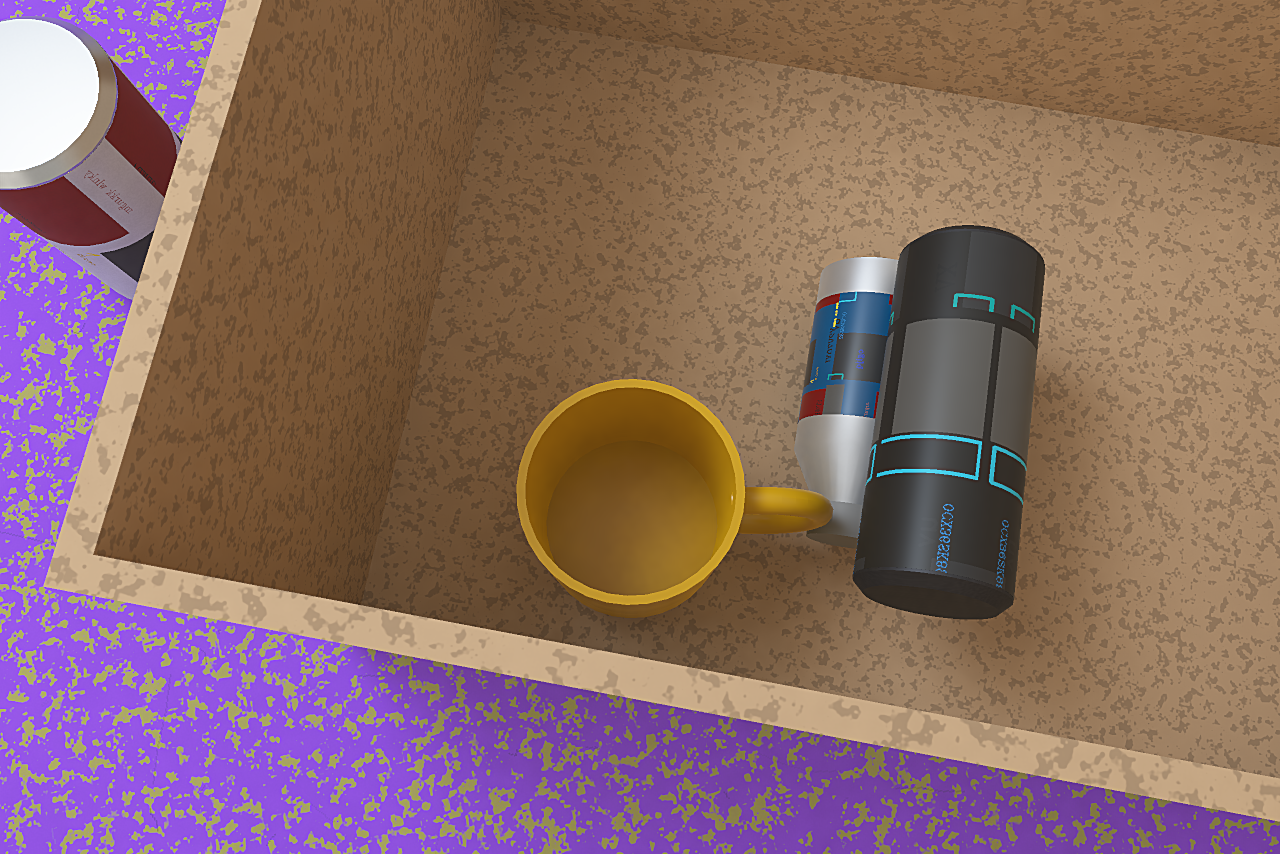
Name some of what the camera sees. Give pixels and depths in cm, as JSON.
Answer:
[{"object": "can", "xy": [952, 426], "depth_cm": 34.5}]

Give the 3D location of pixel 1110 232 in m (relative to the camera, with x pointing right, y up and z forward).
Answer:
(0.213, 0.088, 0.471)

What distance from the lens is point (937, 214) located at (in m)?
0.473

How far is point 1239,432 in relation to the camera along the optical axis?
1.476 feet

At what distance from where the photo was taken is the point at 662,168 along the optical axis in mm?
478

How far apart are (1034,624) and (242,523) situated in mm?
313

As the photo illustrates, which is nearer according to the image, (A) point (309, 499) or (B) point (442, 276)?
(A) point (309, 499)

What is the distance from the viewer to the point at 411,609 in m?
0.432

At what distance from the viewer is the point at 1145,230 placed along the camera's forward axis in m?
0.471

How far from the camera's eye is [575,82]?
0.488m

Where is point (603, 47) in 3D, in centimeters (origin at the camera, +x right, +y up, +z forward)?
(-1.7, 18.0, 49.2)

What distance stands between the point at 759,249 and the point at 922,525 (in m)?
0.178

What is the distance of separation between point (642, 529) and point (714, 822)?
4.74 inches

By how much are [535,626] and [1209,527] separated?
0.944 feet

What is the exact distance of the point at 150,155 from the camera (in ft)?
1.259

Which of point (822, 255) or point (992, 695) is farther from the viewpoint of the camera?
point (822, 255)

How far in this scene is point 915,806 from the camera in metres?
0.417

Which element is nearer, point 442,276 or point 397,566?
point 397,566
